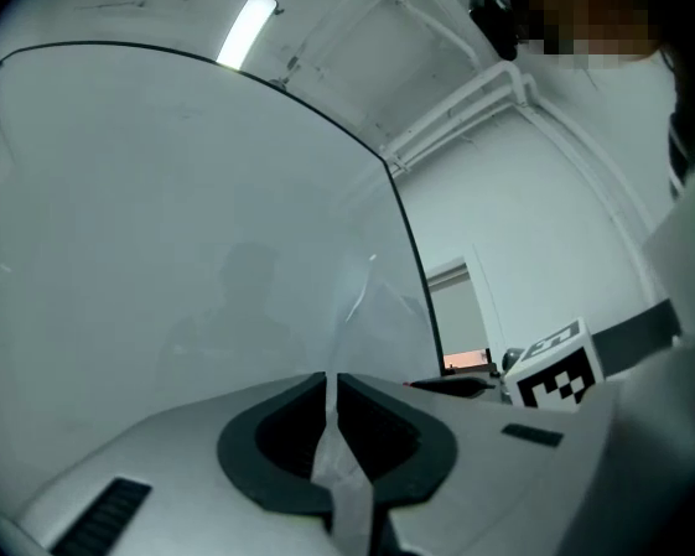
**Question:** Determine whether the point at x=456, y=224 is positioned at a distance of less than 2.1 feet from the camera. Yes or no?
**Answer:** no

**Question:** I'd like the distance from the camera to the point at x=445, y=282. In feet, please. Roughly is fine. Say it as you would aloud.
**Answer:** five feet

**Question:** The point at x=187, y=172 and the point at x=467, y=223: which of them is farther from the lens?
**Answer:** the point at x=467, y=223

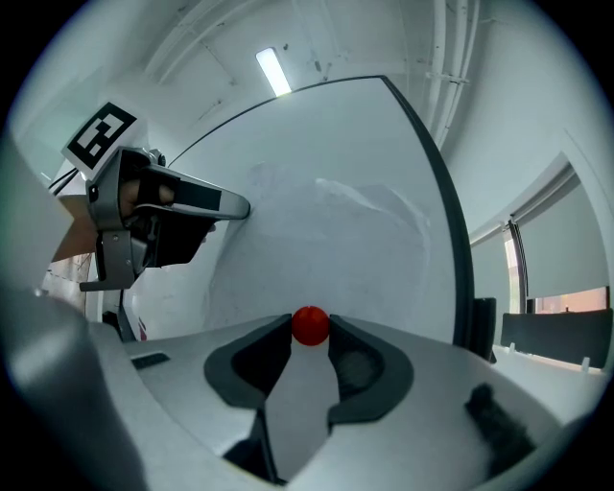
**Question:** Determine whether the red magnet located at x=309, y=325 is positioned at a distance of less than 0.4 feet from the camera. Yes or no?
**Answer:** yes

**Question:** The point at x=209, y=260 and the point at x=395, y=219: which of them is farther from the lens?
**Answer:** the point at x=209, y=260

